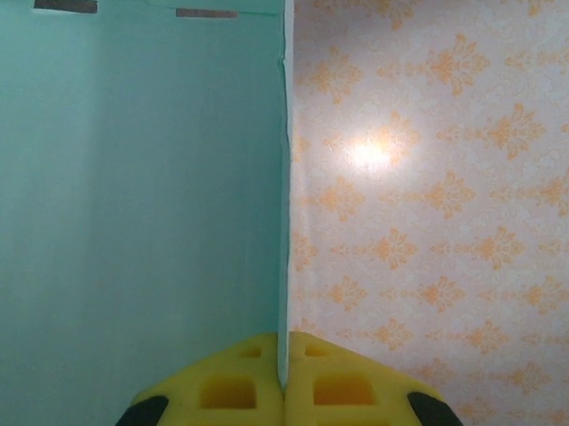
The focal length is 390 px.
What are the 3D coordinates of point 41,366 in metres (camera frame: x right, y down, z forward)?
(-0.067, 0.043, 0.106)

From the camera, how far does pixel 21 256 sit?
4.27 inches

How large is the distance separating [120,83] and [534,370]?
636 millimetres

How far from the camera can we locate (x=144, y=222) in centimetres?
11.4

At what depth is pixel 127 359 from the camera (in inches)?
4.27

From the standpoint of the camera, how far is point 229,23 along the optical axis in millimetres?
120

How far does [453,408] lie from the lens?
23.34 inches

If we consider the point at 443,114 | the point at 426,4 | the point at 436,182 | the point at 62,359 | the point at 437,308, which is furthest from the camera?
the point at 437,308

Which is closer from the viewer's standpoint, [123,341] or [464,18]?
[123,341]

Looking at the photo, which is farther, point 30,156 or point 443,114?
point 443,114

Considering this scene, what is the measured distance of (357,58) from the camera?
15.53 inches

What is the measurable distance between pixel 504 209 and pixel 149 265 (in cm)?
44.3

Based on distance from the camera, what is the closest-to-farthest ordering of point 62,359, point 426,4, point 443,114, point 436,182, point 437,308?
point 62,359
point 426,4
point 443,114
point 436,182
point 437,308

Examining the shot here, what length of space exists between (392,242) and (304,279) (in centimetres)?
12.9

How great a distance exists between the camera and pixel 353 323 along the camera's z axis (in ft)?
1.806

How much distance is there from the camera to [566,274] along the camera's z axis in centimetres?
46.6

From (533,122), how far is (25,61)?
443 millimetres

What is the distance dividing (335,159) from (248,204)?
0.347 metres

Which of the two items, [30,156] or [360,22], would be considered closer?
[30,156]

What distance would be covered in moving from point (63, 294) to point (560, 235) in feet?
1.675

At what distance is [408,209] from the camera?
1.514 ft

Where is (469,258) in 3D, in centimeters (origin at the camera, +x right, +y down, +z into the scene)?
(23.0, 5.7, 47.8)

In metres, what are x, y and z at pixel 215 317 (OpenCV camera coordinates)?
(-0.019, 0.029, 0.108)
